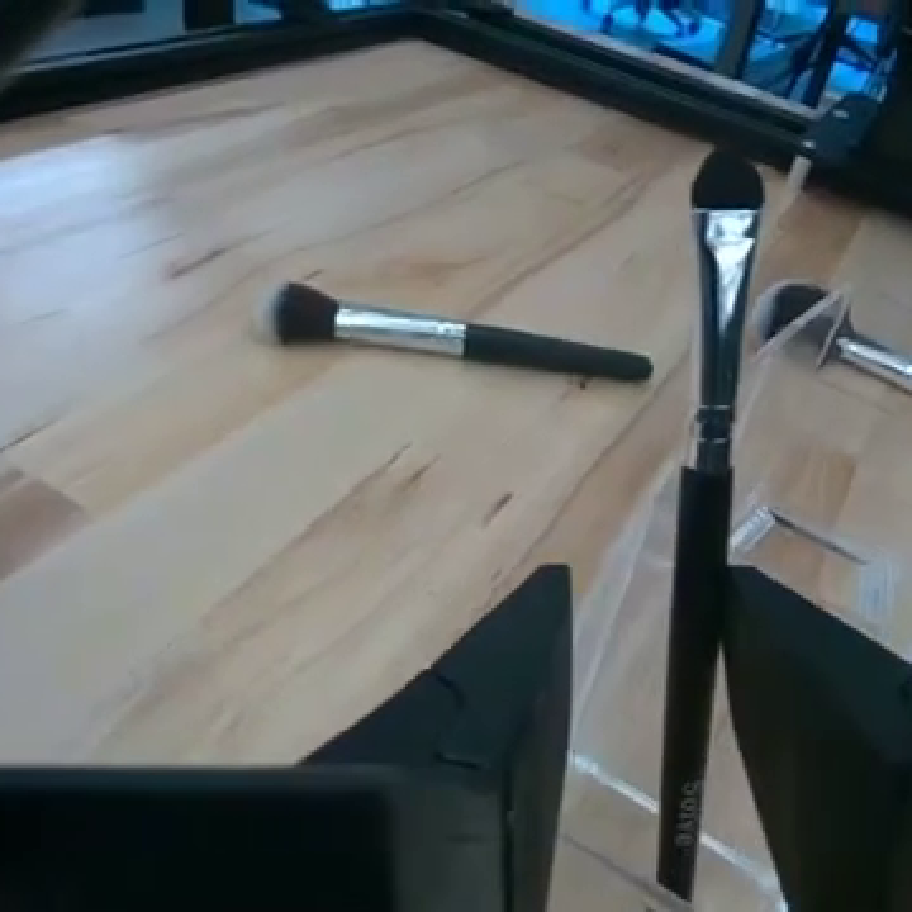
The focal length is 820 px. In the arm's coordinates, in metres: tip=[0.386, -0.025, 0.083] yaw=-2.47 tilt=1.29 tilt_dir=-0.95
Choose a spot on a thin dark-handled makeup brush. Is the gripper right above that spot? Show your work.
Thin dark-handled makeup brush: pixel (700, 482)
Where the gripper would land: (653, 607)
Offset right in the image ≈ 0.001 m
Offset up in the image ≈ 0.002 m
Image right, in the arm's axes = (cos(yaw), sin(yaw)) = (cos(-2.47), sin(-2.47)) = (-0.783, -0.622)
Image up, in the arm's axes = (-sin(yaw), cos(yaw)) = (0.622, -0.783)
Move = offset right · image right + offset up · image up = 0.001 · (-0.783, -0.622) + 0.002 · (0.622, -0.783) = (0.000, -0.002) m
Goal = tip + move = (0.386, -0.025) + (0.000, -0.002) = (0.386, -0.027) m
Distance to move = √(0.000² + (-0.002)²) = 0.002 m
Lined up (within 0.02 m)? 0.002 < 0.02, so yes
